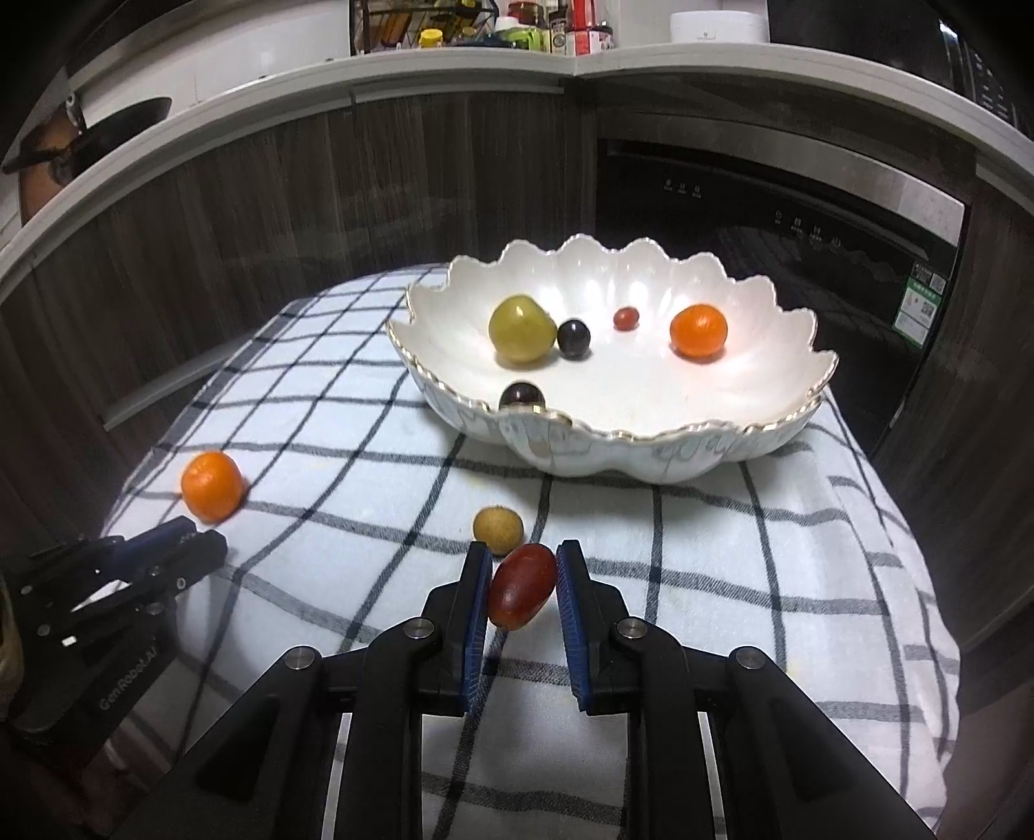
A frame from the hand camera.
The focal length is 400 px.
Input: Which 3D move takes the yellow-green fruit at (522, 333) to the checked cloth at (788, 552), stated as camera left/right, up/down and forward/back distances?
Output: right: 13.5 cm, down: 13.1 cm, back: 9.8 cm
Input: Hey, the place where the scalloped white bowl at (637, 409) is: how would the checked cloth at (788, 552) have to move to get there, in the camera's left/right, up/down and forward/back?
Output: left: 6.2 cm, up: 7.7 cm, forward: 8.0 cm
Input: Is the gripper opening of 2.1 cm too narrow to fit around the yellow-green fruit at (522, 333)?
Output: yes
